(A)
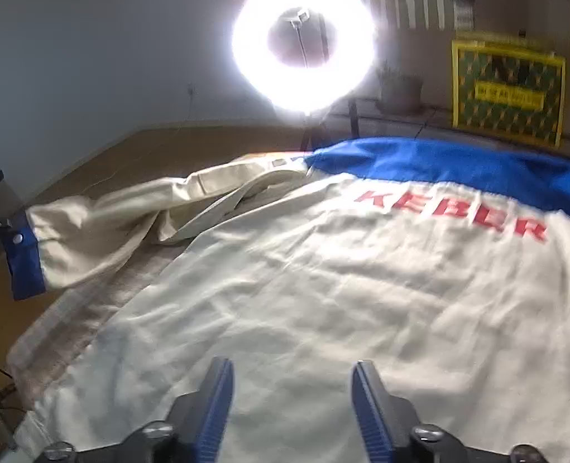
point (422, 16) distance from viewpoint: 84cm
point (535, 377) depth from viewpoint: 21cm
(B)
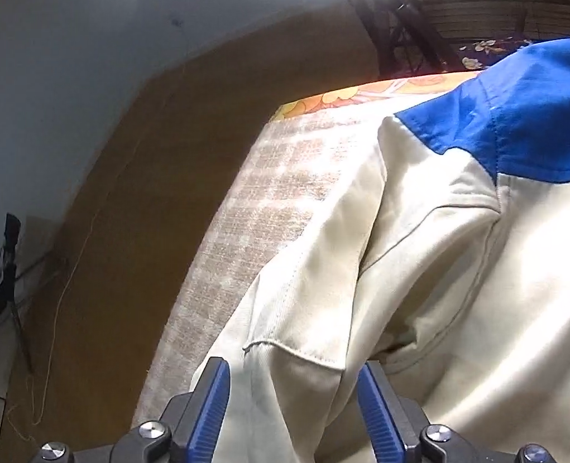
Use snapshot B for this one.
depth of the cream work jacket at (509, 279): 14cm
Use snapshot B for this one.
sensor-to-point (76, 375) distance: 104cm
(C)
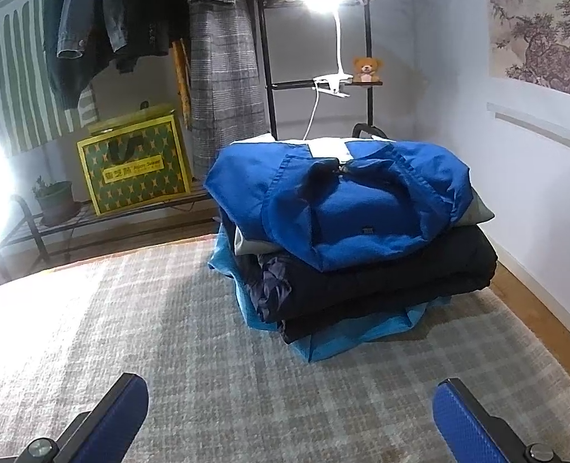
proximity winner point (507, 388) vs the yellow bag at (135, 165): point (507, 388)
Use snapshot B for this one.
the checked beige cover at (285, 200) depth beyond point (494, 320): 15cm
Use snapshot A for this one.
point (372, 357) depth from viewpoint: 26cm
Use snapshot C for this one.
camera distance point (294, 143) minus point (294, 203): 18cm
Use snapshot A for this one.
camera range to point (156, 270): 47cm
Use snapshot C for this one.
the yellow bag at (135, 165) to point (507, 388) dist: 108cm
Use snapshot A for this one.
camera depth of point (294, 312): 33cm
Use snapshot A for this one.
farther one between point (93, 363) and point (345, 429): point (93, 363)
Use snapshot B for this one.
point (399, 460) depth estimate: 6cm
